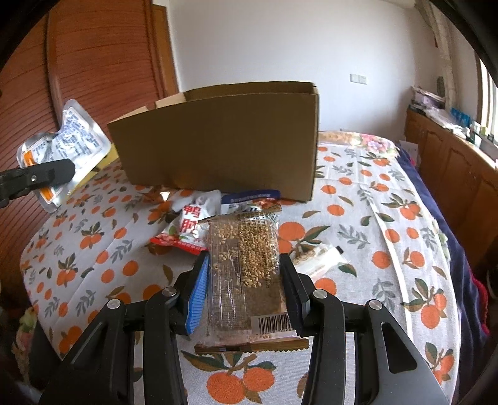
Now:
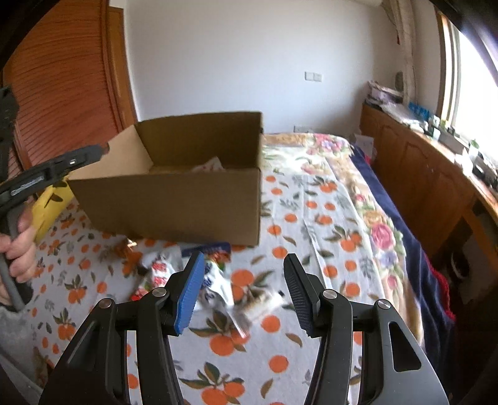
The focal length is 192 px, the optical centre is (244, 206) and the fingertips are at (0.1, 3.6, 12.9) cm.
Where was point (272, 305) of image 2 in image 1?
[328, 260]
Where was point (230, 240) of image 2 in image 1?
[280, 189]
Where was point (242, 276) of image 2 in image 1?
[292, 228]
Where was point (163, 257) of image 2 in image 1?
[199, 202]
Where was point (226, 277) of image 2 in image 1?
[273, 227]
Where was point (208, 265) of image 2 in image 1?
[252, 210]
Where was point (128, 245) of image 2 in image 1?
[160, 193]
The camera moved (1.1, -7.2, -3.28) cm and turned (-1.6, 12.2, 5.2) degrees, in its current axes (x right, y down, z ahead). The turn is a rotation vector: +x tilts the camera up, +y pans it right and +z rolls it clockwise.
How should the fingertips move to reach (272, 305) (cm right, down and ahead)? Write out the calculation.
In image 1: (328, 260)
Lens distortion: too large to triangulate
Estimated depth ~ 19.6 cm
Right of the camera ~ 3.3 cm
Down from the camera ~ 11.2 cm
From the fingertips = (right, down, depth) - fingertips = (3.3, 11.2, 19.6) - (0.1, 3.6, 12.9) = (3.2, 7.6, 6.7) cm
Between the fingers? no
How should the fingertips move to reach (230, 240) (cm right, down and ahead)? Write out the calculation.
In image 1: (280, 189)
Lens distortion: small
With the camera's turn undone = (280, 189) rotated by (1.6, -12.2, -5.2) degrees = (237, 183)
Disparity in y = 183 - 240 = -57 px
Pixels from centre = 183 - 206 = -23 px
Depth = (focal length * move down - pixels from centre * move ahead) / disparity = (192 * (-7.2) - (-23) * (-3.28)) / (-57) = (-1382.4 - 75.44) / (-57) = -1457.84 / (-57) = 25.6 cm
Right of the camera = (x - centre x) * depth / focal length = (230 - 244) * 25.6 / 192 = -1.9 cm
Down from the camera = (y - centre y) * depth / focal length = (240 - 206) * 25.6 / 192 = 4.5 cm
From the fingertips = (right, down, depth) - fingertips = (-1.9, 4.5, 25.6) - (0.1, 3.6, 12.9) = (-2.0, 0.9, 12.7) cm
Between the fingers? no
